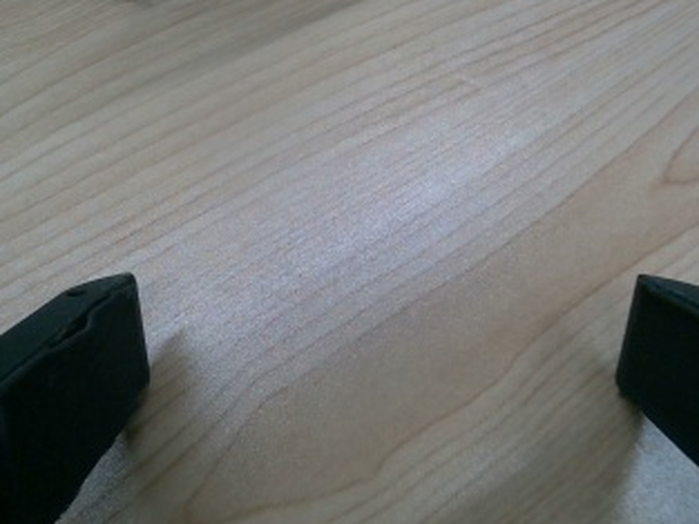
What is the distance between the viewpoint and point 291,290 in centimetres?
10.4

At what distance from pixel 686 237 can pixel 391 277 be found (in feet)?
0.227

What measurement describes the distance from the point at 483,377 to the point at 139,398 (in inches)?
2.65

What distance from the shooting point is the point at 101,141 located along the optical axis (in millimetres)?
120

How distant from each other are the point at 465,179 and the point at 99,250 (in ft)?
0.285

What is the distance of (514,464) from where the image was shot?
0.090m

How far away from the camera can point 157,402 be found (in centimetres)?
9.2

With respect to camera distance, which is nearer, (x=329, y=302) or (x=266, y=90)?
(x=329, y=302)

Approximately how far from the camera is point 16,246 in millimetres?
107

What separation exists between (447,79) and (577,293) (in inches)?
2.64

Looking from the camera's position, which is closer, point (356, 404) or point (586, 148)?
point (356, 404)

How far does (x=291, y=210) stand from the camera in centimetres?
11.3

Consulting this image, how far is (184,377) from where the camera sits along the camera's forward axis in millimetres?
95

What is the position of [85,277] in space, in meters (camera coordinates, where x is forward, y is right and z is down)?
(0.104, -0.058, 0.003)

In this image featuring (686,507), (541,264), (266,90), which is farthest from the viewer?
(266,90)

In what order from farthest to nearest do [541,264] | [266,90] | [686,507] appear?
[266,90]
[541,264]
[686,507]

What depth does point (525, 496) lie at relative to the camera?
0.088 m

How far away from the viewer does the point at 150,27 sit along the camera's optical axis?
140 millimetres

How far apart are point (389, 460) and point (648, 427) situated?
0.050 m

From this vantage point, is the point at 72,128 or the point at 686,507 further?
the point at 72,128

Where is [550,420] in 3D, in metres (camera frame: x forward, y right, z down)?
(0.094, 0.038, 0.030)

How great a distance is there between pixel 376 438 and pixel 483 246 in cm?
4.8

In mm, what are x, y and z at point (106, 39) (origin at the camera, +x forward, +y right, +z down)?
(137, -70, -65)
